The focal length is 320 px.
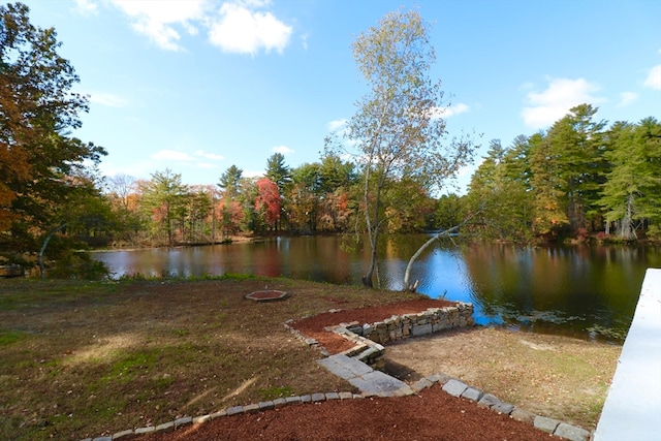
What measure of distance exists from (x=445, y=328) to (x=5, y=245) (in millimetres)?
15787

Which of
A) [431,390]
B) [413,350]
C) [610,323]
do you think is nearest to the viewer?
[431,390]

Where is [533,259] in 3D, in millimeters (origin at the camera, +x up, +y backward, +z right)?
(-2554, -21047, 13208)

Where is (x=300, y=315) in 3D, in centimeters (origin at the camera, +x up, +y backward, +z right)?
(-217, -740, -70)

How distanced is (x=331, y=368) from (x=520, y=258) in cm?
2112

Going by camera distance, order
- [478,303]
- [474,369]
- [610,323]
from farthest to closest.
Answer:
[478,303] > [610,323] > [474,369]

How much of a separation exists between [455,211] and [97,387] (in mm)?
10780

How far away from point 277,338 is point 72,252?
13.1m

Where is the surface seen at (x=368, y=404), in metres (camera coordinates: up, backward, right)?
(-2.05, -3.60, 0.42)

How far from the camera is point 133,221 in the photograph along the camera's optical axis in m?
30.8

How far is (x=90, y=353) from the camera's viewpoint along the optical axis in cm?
489

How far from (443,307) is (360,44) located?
9.04 metres

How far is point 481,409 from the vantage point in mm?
3643

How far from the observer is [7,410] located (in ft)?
11.3

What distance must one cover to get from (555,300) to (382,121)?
947cm

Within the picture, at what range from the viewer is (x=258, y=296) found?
874cm

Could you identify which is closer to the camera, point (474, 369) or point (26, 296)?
point (474, 369)

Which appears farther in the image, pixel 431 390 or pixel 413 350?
pixel 413 350

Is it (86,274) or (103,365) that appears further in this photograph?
(86,274)

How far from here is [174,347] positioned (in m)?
5.21

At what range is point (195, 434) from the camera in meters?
3.10

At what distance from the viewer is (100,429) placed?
3.19m

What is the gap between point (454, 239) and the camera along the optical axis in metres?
11.3
